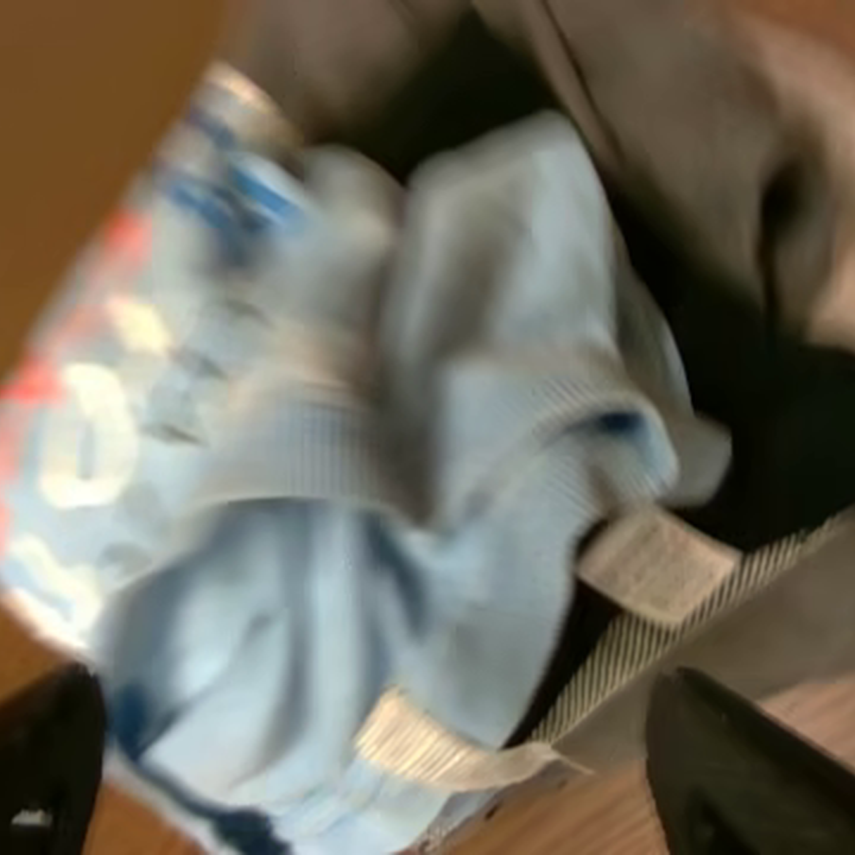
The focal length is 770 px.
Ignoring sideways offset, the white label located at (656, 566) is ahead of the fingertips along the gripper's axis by 8 cm.
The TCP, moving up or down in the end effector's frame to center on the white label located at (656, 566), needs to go 4 cm down.
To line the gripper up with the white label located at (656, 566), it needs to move 7 cm right.
